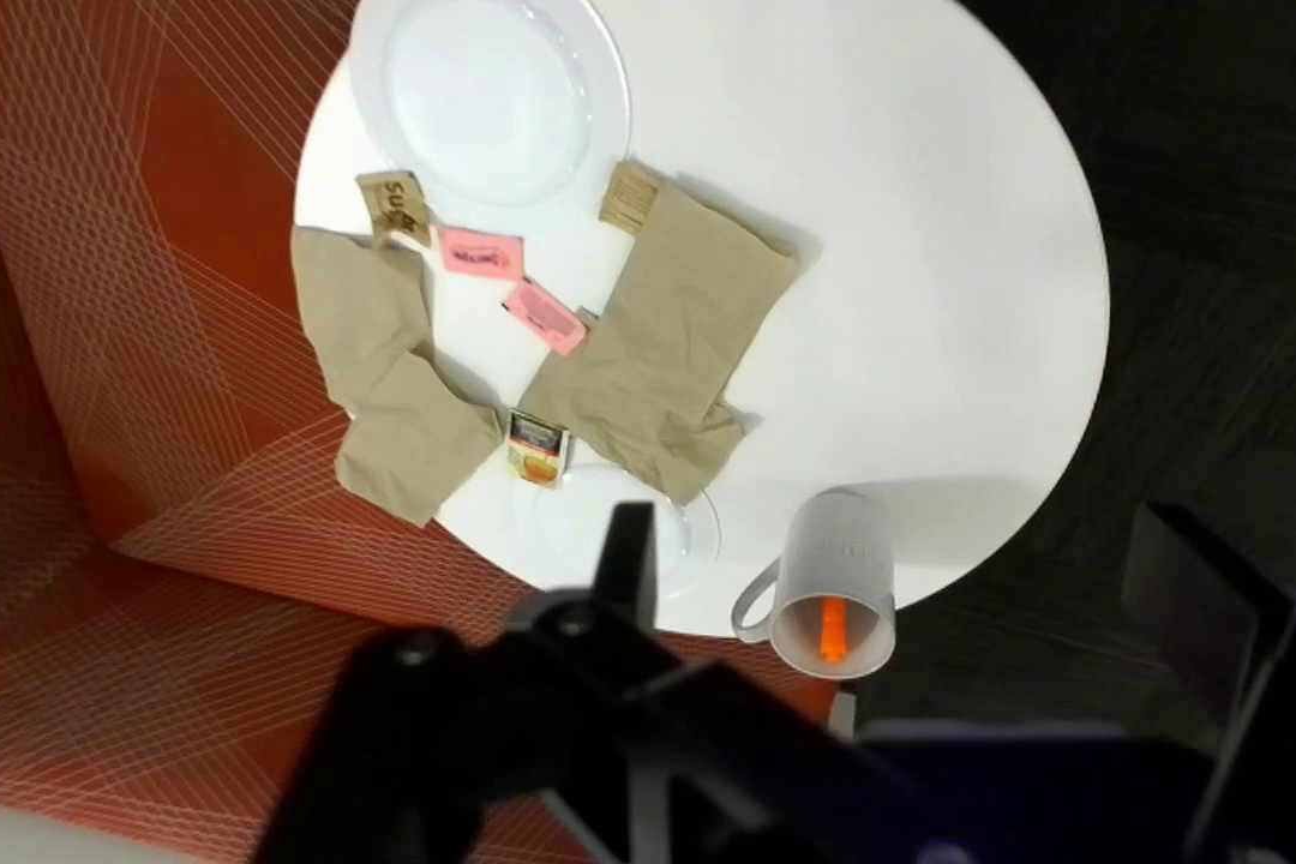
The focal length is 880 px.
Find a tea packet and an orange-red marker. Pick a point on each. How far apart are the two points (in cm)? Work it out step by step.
Tea packet: pixel (537, 450), depth ~ 72.1 cm
Orange-red marker: pixel (833, 629), depth ~ 66.3 cm
Offset across the image ~ 27.1 cm
Depth offset = 72.1 - 66.3 = 5.8 cm
Total distance = sqrt(offset across the image**2 + depth offset**2) = sqrt(27.1**2 + 5.8**2) = 27.7 cm
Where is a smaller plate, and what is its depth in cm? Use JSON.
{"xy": [703, 541], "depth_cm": 75.6}
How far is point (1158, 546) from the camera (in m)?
0.149
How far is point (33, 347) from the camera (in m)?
1.097
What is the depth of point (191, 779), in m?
1.123
